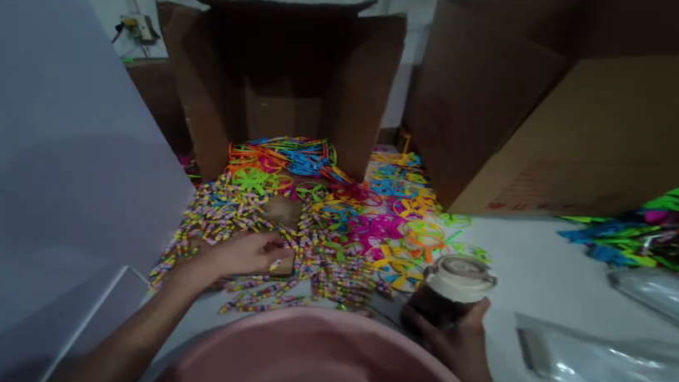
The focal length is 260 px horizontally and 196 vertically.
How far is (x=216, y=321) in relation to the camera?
39.1 cm

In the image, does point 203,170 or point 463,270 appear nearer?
point 463,270

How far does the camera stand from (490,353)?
431 millimetres

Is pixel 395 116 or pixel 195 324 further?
pixel 395 116

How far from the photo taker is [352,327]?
1.072 ft

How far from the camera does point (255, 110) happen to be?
40.67 inches

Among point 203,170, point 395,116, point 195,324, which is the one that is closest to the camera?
point 195,324

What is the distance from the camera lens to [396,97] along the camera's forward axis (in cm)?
112.9

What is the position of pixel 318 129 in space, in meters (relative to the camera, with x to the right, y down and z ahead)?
(-0.089, -0.330, 1.087)

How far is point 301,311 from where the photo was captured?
32.3cm

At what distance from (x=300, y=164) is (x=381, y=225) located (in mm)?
358

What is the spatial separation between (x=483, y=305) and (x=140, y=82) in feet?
3.482

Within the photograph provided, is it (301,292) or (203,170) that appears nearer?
(301,292)

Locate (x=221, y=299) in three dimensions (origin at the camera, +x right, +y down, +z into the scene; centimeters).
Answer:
(-20.9, 25.7, 42.8)

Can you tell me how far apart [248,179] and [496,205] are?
0.641m

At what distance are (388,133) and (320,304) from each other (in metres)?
1.090

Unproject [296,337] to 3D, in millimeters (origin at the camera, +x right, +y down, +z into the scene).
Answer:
(-52, 243, 309)

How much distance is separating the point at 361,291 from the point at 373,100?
0.564m

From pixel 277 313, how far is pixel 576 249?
0.712 meters

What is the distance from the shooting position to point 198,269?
0.247 m

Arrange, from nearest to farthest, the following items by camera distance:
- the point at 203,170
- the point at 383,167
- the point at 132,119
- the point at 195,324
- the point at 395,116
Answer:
the point at 195,324 < the point at 132,119 < the point at 203,170 < the point at 383,167 < the point at 395,116

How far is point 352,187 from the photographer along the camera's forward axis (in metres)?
0.794

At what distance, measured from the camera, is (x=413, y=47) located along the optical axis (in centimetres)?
101.8
